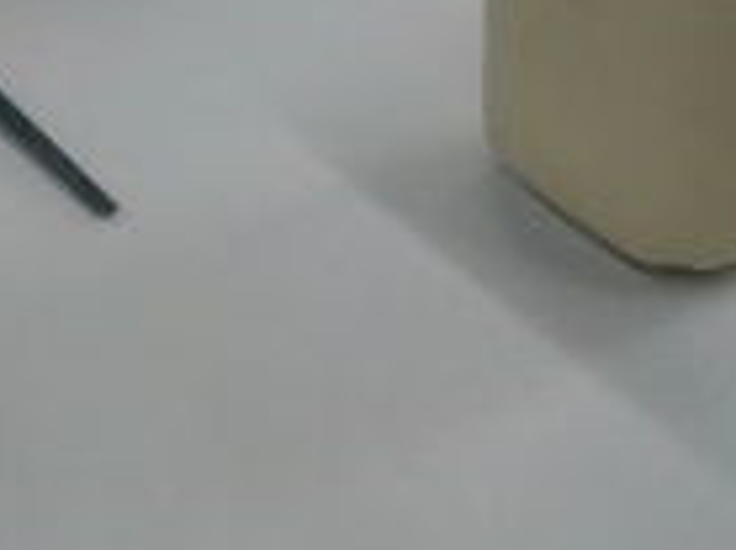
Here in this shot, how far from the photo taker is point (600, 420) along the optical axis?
237 mm

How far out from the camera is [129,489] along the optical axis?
22.7 cm

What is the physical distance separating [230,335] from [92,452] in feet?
0.141

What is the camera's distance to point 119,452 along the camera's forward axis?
0.771ft

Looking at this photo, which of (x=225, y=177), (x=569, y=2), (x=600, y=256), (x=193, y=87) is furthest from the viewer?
(x=193, y=87)

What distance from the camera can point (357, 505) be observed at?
22.2cm

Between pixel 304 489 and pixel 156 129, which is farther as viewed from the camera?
pixel 156 129

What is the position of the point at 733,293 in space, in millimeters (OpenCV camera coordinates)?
(83, 5, 266)

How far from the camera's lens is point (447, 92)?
0.337 meters

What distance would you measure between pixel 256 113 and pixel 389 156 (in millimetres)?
44

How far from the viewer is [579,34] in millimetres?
250

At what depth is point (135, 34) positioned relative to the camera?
1.211 feet

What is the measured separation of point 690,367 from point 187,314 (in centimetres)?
11.3

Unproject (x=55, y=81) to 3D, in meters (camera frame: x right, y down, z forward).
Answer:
(-0.094, -0.058, 0.349)

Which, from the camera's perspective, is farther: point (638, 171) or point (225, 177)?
point (225, 177)

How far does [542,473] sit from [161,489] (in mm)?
76

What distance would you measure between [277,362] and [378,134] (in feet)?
0.300

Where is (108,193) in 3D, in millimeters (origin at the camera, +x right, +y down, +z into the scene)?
(-69, -21, 306)

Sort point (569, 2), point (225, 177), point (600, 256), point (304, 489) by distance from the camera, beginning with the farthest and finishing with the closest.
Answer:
1. point (225, 177)
2. point (600, 256)
3. point (569, 2)
4. point (304, 489)

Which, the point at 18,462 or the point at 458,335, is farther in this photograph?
the point at 458,335

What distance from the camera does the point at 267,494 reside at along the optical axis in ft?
0.739

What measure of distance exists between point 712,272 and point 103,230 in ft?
0.490

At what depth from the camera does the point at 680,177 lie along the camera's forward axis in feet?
0.817
